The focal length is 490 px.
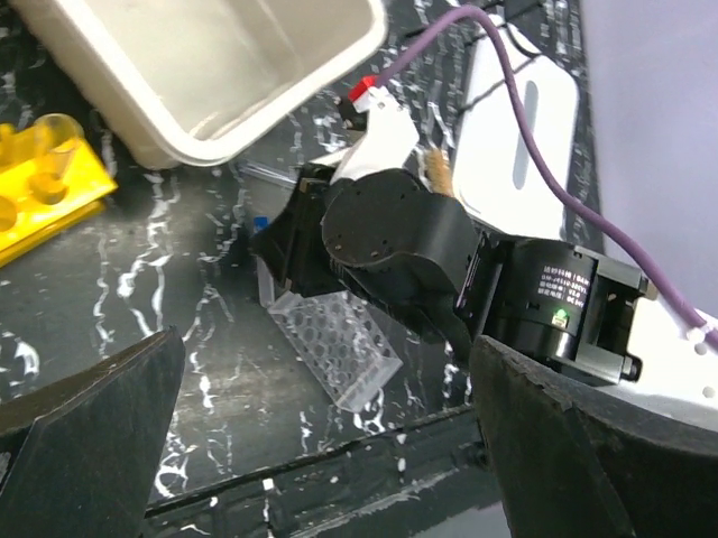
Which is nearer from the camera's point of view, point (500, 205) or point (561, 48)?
point (500, 205)

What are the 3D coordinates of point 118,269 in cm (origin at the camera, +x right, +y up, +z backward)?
(-19.9, 0.0, -38.9)

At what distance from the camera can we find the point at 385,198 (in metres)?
0.249

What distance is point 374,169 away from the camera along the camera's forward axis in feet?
1.054

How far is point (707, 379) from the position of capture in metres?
0.258

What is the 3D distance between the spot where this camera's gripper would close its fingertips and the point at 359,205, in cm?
11.8

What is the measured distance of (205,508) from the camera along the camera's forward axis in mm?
422

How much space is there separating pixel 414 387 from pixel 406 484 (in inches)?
4.33

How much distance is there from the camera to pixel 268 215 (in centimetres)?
47.1

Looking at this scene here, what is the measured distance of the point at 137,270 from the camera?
0.398 metres

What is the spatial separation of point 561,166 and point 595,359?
21.90 inches

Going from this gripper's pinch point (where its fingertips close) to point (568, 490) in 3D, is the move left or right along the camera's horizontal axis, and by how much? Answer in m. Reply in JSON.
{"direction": "right", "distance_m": 0.046}

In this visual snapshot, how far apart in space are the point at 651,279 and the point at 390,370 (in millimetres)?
280

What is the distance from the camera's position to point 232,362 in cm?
44.2

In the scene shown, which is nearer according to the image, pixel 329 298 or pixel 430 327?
pixel 430 327

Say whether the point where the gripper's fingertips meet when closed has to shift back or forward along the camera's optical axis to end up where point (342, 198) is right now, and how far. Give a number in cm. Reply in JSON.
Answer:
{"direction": "forward", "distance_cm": 11.3}

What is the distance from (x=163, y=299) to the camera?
1.341 feet

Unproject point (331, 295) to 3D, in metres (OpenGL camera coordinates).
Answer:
(-0.029, -0.027, -0.503)

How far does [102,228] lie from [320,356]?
0.774ft

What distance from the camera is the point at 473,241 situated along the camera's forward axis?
261 mm

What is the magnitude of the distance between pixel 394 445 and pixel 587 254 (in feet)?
1.176

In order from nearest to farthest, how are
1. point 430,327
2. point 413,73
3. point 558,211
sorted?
point 430,327
point 413,73
point 558,211

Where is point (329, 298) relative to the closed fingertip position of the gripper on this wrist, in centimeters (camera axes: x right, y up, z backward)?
(-2.0, -1.2, -35.3)

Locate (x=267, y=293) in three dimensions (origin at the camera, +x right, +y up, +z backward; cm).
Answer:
(-8.9, -2.3, -46.5)

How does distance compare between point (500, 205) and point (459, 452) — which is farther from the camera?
point (500, 205)

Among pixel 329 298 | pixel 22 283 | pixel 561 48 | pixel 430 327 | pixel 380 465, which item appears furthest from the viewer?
pixel 561 48

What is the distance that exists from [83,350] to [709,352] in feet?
1.368
